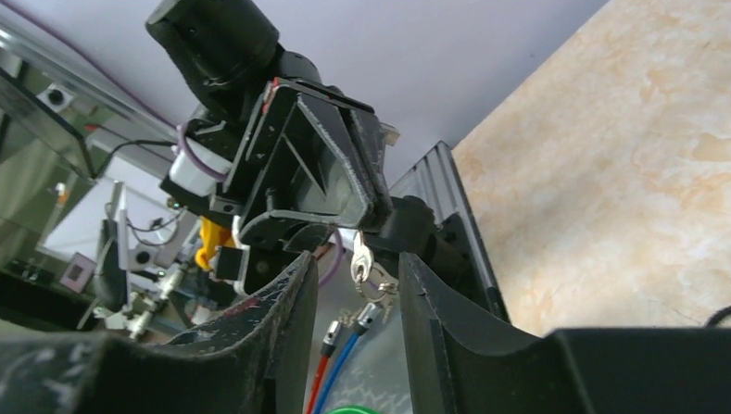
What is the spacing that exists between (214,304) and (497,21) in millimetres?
3560

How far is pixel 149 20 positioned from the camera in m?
0.255

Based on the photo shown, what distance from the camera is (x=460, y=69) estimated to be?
0.681 m

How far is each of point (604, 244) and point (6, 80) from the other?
2.457ft

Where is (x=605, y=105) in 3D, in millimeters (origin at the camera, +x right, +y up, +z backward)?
(290, 123, -475)

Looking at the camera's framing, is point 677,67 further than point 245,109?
Yes

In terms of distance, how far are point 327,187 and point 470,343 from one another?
124 millimetres

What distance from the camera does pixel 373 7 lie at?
2.036ft

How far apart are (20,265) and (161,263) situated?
14.585 feet

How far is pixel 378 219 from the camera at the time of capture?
0.156 meters

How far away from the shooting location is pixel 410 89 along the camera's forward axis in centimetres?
70.3

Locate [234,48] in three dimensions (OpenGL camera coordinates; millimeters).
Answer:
(-84, 101, -256)

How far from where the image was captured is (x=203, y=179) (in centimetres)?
49.6

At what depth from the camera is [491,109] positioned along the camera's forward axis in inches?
28.60

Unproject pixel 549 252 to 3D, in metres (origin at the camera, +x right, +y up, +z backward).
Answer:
(0.202, -0.050, -0.435)

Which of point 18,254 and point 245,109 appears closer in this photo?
point 245,109

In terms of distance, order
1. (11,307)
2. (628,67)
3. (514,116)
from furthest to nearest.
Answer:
1. (11,307)
2. (514,116)
3. (628,67)

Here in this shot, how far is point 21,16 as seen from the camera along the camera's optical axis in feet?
2.040

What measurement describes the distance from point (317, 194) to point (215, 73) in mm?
133

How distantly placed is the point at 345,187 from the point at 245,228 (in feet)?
0.306

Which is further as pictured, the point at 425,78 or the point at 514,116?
the point at 425,78

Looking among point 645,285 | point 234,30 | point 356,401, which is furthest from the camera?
point 356,401

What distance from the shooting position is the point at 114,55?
658 millimetres
